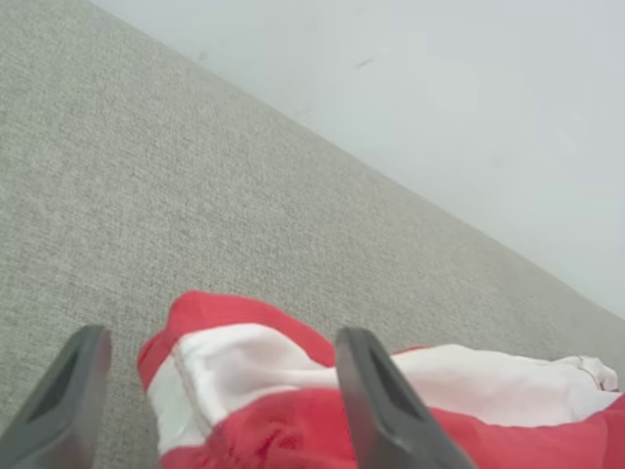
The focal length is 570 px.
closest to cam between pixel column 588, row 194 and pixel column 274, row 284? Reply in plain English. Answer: Pixel column 274, row 284, by the look of it.
